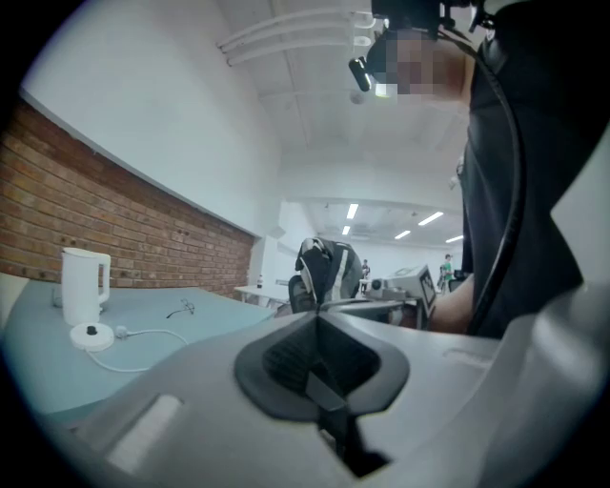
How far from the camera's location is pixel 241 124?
1195 mm

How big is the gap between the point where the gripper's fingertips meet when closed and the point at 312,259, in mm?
639

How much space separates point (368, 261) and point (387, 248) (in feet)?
2.79

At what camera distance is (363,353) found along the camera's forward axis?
61mm

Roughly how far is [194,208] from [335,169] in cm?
194.5

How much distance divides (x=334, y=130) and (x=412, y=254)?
4.73 meters

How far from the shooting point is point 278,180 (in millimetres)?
2220

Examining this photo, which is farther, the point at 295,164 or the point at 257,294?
the point at 295,164

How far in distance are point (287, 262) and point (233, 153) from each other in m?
2.74

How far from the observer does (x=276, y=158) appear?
215.0 centimetres

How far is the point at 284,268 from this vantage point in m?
3.38

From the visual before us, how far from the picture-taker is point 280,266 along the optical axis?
3.13 meters

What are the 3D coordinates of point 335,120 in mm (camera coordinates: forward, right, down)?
(1764, 411, -1808)

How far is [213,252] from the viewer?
50.03 inches

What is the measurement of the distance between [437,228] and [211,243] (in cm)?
567.9

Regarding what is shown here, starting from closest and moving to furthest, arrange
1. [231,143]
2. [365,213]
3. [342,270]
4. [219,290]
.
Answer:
1. [342,270]
2. [231,143]
3. [219,290]
4. [365,213]

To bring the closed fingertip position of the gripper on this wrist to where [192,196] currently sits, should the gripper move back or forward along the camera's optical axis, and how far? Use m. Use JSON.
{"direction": "forward", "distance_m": 0.748}

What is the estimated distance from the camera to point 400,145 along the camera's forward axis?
6.577 feet

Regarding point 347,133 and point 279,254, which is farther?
point 279,254

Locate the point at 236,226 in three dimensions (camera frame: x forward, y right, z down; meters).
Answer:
(1.482, -0.787, -0.162)

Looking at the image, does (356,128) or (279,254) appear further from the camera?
(279,254)

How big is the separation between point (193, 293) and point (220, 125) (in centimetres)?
141.7

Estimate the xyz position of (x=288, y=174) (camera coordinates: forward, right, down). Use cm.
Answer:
(221.6, -32.9, -108.3)

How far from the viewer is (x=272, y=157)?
1.99 m

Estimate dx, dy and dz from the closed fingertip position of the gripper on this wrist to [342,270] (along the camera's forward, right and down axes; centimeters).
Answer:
(67.5, 18.3, 11.0)

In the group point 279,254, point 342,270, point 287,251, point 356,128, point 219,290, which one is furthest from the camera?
point 287,251

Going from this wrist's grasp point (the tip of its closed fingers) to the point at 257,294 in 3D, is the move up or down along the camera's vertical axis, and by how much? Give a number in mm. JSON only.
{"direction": "down", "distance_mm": 466}
